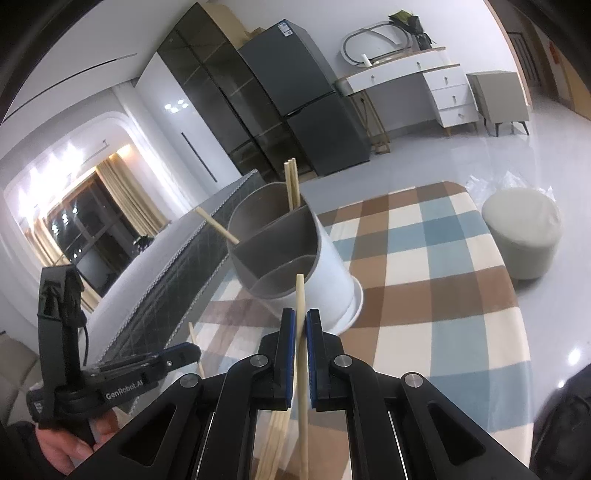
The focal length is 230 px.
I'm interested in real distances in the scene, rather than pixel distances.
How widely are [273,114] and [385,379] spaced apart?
6.862 ft

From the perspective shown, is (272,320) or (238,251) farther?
(272,320)

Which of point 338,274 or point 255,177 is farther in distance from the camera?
point 255,177

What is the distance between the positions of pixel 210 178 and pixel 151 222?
6.558 ft

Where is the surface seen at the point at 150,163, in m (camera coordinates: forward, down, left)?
(2.220, -1.169, 1.896)

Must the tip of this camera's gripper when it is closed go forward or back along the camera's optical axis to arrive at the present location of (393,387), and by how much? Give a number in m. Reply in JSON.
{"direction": "back", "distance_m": 0.064}

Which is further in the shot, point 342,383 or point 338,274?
point 338,274

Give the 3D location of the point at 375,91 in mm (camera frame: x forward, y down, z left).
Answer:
(1615, -1522, -680)

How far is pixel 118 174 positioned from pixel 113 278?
6.185 ft

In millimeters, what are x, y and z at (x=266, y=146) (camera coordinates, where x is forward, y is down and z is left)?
(1954, -1044, 330)

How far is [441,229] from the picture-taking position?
302 millimetres

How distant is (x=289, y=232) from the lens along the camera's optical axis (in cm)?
25.2

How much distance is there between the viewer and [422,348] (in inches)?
7.79

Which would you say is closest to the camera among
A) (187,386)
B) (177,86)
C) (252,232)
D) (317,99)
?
(187,386)

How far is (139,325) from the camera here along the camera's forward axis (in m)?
0.572

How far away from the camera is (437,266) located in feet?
0.855

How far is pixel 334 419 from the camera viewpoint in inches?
7.37

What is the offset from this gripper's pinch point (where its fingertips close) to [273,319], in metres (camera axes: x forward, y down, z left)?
(0.224, 0.066, 0.047)

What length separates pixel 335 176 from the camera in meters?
1.767

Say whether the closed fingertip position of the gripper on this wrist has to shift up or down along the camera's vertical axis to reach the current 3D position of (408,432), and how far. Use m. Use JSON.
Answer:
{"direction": "down", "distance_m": 0.017}

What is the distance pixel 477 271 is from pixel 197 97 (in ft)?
8.321

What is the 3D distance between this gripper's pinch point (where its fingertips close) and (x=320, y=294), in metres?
0.101

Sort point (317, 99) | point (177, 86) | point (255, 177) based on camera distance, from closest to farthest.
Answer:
point (255, 177) < point (317, 99) < point (177, 86)

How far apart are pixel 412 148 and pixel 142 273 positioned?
1.964m

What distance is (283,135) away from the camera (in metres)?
1.832

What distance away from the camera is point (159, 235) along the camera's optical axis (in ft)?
5.871

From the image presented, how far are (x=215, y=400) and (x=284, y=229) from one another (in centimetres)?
20.5
